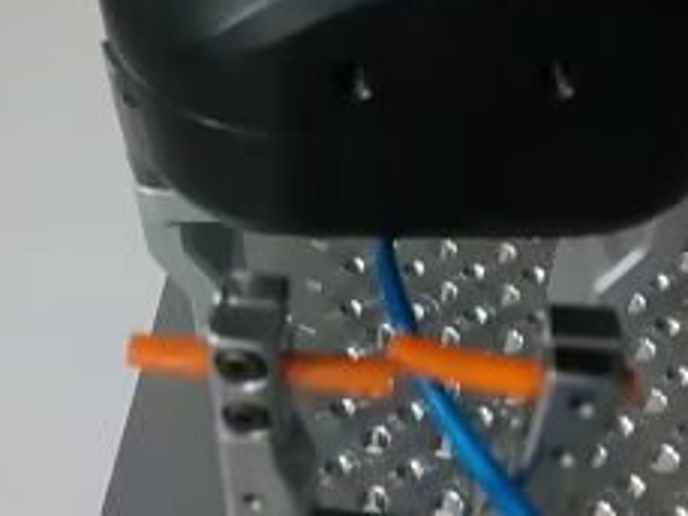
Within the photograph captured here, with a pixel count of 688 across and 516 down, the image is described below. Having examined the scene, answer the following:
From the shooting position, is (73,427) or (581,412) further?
(73,427)

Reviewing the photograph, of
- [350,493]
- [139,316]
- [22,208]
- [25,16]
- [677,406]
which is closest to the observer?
[350,493]

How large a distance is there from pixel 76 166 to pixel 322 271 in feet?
0.361

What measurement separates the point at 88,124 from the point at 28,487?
0.552ft

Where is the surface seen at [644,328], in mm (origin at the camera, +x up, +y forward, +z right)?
(-22, 288, 95)

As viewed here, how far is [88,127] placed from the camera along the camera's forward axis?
1.197 ft

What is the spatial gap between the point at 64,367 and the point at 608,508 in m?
0.163

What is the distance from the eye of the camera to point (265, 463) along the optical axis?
0.079 m

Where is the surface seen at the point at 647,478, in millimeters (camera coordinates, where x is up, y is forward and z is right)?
(-61, 249, 83)

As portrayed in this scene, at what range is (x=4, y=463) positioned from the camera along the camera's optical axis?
9.91 inches

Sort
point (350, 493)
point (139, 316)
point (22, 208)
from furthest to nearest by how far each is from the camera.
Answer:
point (22, 208) → point (139, 316) → point (350, 493)

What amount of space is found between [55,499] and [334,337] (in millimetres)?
94

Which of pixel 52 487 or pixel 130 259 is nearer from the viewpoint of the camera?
pixel 52 487

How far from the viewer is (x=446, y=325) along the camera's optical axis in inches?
11.32

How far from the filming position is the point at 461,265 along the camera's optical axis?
0.307 meters

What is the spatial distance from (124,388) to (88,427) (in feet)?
0.054

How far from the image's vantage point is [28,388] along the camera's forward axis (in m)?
0.270

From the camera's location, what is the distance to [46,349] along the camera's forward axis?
11.08 inches

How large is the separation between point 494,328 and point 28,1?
287 mm

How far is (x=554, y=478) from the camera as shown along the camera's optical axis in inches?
3.09

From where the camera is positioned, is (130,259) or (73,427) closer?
(73,427)

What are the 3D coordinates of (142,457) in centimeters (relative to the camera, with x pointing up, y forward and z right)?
(-5.6, 25.2, -5.6)

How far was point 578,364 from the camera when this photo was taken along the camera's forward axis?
0.068 meters
